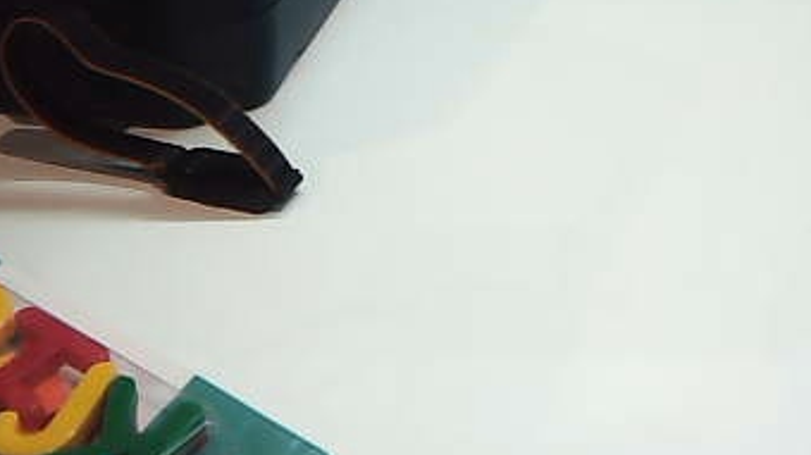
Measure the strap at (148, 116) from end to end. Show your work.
Physical size ≈ 12.1 cm
Edges: (1, 36), (292, 194)
Size in pixels = √((292 − 1)² + (194 − 36)²) = 331 px
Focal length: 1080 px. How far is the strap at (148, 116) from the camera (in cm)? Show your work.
Depth = focal length × physical size / size in pixels = 1080 × 12.1 / 331 = 39.5 cm
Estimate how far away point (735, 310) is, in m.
0.34
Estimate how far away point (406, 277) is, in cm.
35.7
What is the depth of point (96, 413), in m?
0.26
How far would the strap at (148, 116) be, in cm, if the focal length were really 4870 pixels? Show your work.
Depth = focal length × physical size / size in pixels = 4870 × 12.1 / 331 = 178.0 cm
